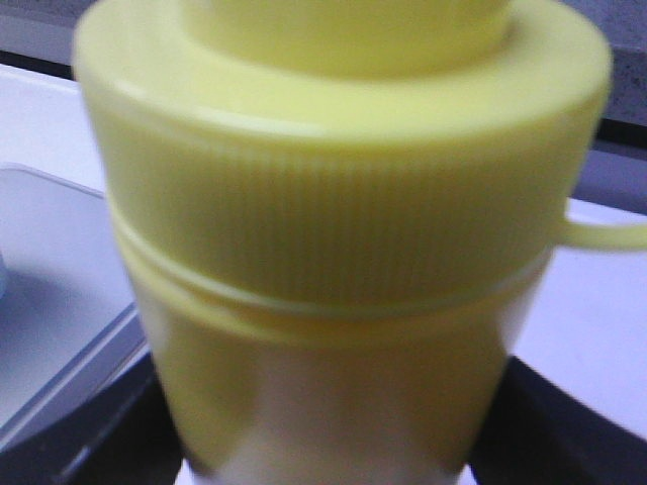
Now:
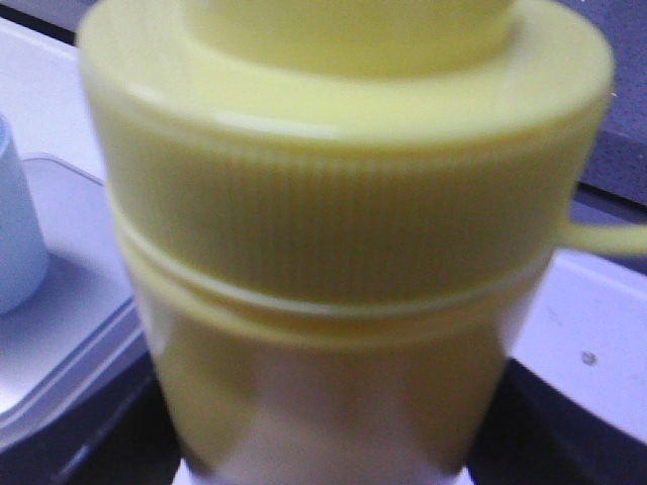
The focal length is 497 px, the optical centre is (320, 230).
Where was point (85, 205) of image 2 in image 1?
[57, 215]
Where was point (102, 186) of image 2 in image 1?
[82, 192]
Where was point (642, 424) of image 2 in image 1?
out of view
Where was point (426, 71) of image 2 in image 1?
moved
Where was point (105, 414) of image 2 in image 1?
on the gripper
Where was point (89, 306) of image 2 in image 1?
[59, 332]
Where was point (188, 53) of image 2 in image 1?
moved
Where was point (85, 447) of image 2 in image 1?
on the gripper
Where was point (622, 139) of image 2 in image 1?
out of view
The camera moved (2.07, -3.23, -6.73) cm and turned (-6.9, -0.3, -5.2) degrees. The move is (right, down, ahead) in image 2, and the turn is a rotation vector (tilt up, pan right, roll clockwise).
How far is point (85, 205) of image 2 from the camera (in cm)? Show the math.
Same point in image 1: (57, 215)
Lens distortion: small
Without the rotation = (57, 215) rotated by (6.9, 0.3, 5.2) degrees = (62, 131)
Shift in y = 131 - 205 = -74 px
Pixels from centre = 131 - 230 = -99 px
Depth = (focal length * move down - pixels from centre * move ahead) / shift = (497 * (-3.23) - (-99) * (-6.73)) / (-74) = (-1605.31 - 666.27) / (-74) = -2271.58 / (-74) = 30.7 cm
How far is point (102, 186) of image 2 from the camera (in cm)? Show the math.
Same point in image 1: (82, 192)
Lens distortion: small
Without the rotation = (82, 192) rotated by (6.9, 0.3, 5.2) degrees = (88, 109)
Shift in y = 109 - 186 = -77 px
Pixels from centre = 109 - 230 = -121 px
Depth = (focal length * move down - pixels from centre * move ahead) / shift = (497 * (-3.23) - (-121) * (-6.73)) / (-77) = (-1605.31 - 814.33) / (-77) = -2419.64 / (-77) = 31.4 cm
